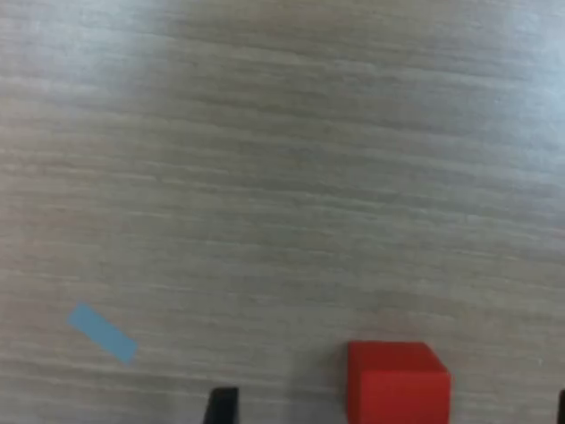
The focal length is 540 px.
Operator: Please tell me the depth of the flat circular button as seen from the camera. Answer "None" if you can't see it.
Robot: None
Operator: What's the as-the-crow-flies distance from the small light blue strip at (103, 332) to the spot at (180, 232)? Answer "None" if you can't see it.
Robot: 40 mm
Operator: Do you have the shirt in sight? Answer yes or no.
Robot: no
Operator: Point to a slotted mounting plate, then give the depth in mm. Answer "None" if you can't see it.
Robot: None
